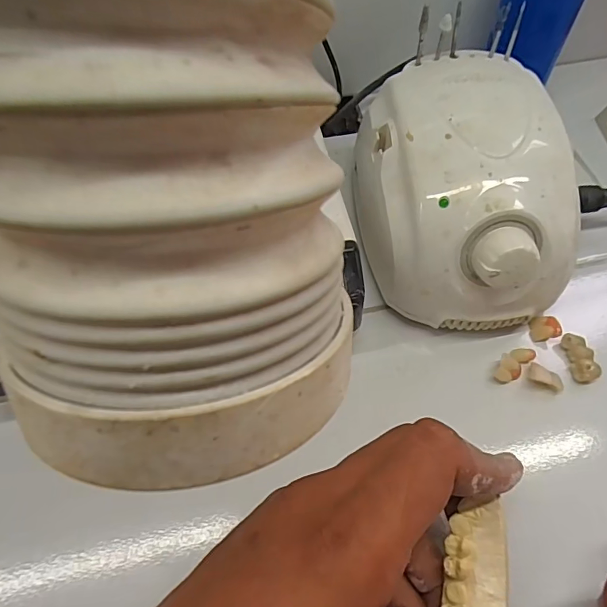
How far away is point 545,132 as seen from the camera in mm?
223

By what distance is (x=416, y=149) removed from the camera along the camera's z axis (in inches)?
8.89

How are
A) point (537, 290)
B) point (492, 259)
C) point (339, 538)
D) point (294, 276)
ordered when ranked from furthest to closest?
point (537, 290)
point (492, 259)
point (339, 538)
point (294, 276)

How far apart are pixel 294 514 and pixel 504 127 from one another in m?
0.20

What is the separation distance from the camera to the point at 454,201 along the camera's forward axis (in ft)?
0.71

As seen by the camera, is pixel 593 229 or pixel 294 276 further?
pixel 593 229

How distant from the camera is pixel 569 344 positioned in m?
0.24

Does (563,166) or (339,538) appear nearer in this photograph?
(339,538)

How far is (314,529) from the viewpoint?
0.477 ft

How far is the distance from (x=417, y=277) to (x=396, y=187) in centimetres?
4.8

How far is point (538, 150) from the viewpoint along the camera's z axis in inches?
8.56

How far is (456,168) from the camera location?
218 mm

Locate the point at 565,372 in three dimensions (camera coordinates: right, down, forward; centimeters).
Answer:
(14.0, 3.7, 24.2)

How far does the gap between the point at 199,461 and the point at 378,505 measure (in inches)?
3.72

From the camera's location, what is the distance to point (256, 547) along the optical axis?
0.15 meters

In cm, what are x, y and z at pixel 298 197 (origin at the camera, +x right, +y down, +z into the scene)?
(-0.1, -1.4, 6.1)

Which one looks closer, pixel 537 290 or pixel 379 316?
pixel 537 290

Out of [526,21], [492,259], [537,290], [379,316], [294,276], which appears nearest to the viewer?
[294,276]

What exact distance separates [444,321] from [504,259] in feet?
0.17

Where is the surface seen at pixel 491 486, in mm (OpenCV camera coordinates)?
(66, 65, 161)

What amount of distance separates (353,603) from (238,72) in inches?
5.52

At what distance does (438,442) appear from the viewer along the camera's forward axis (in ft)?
0.50

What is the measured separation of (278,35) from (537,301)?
0.723 ft
